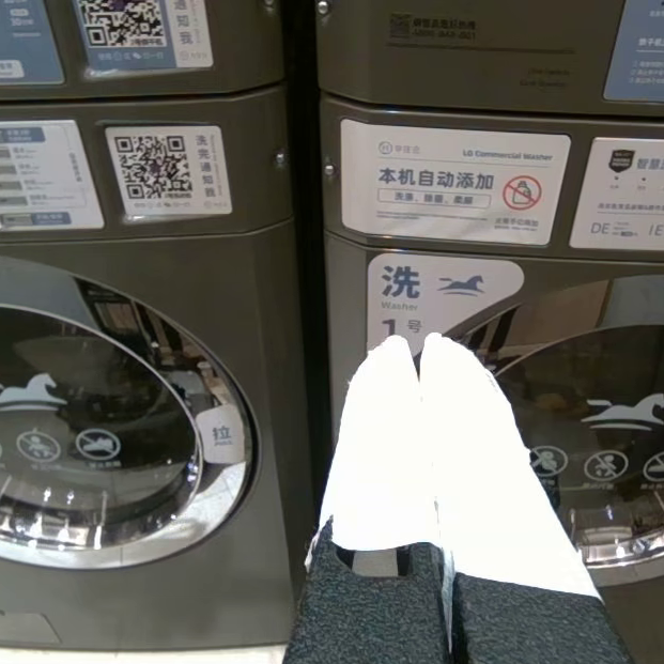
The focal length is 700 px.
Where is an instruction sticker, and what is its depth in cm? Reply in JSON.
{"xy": [439, 183], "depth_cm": 61.9}
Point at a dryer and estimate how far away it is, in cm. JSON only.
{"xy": [8, 329], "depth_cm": 76.8}
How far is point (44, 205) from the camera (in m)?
0.648
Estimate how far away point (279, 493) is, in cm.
98.0
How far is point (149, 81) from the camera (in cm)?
57.8
